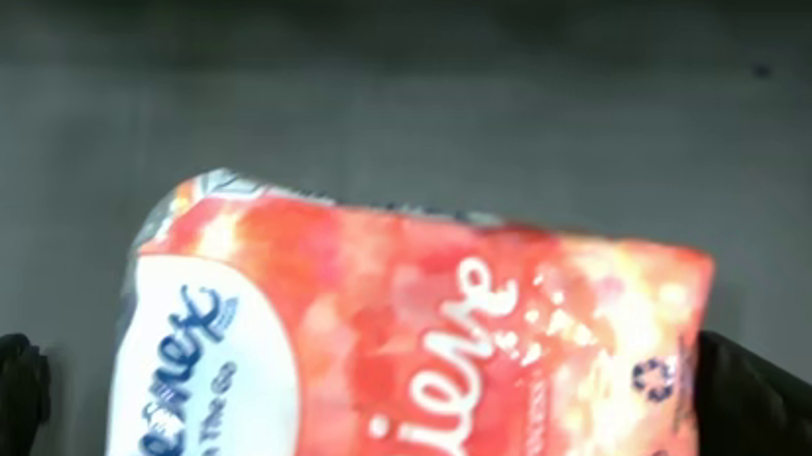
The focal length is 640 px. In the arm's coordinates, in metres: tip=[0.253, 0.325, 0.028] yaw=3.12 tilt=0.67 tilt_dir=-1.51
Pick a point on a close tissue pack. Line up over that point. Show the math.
Close tissue pack: at (402, 362)
Spot straight below the gripper: (356, 370)
Offset right in the image ≈ 0.007 m
Offset up in the image ≈ 0.004 m
Image right, in the arm's axes = (cos(yaw), sin(yaw)) = (cos(3.12), sin(3.12)) = (-1.000, 0.022)
Image up, in the arm's axes = (-sin(yaw), cos(yaw)) = (-0.022, -1.000)
Move = offset right × image right + offset up × image up = 0.007 × (-1.000, 0.022) + 0.004 × (-0.022, -1.000) = (-0.007, -0.004) m
New position = tip + move = (0.253, 0.325) + (-0.007, -0.004) = (0.246, 0.321) m
Length of the move = √((-0.007)² + (-0.004)²) = 0.008 m
Lined up to begin with (within 0.02 m)? 0.008 < 0.02, so yes
